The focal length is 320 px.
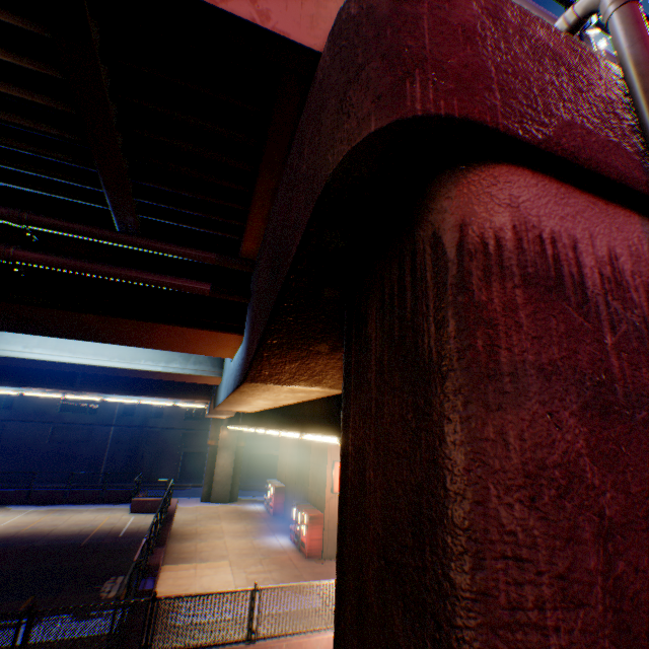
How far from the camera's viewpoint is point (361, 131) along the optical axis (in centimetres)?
169

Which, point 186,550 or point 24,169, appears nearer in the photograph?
point 24,169

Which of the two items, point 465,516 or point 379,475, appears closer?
point 465,516

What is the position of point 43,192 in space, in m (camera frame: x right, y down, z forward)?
(-3.87, -1.82, 4.46)

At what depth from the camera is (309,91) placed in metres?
2.84

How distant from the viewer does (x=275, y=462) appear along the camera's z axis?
1708 inches

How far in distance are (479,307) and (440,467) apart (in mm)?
747

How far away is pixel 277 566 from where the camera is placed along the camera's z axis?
50.6 ft

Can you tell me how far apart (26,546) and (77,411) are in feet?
74.8

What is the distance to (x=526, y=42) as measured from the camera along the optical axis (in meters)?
2.07

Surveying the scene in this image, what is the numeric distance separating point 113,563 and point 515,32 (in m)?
21.0

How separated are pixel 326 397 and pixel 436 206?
13.5ft

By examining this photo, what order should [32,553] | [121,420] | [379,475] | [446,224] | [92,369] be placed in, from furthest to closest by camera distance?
[121,420]
[32,553]
[92,369]
[379,475]
[446,224]

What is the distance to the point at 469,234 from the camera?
1.65 meters

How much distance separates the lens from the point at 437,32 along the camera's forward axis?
1.79 meters

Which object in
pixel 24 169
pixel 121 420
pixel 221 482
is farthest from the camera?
pixel 121 420

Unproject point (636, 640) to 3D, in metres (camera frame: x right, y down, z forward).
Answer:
(1.17, 1.18, 1.21)

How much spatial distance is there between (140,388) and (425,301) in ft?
69.0

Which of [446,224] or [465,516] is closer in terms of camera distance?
[465,516]

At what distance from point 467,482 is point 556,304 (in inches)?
37.8

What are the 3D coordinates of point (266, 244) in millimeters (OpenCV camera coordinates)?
(-757, -1034, 4215)

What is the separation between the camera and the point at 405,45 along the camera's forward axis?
5.78ft

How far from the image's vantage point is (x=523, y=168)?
1824 mm
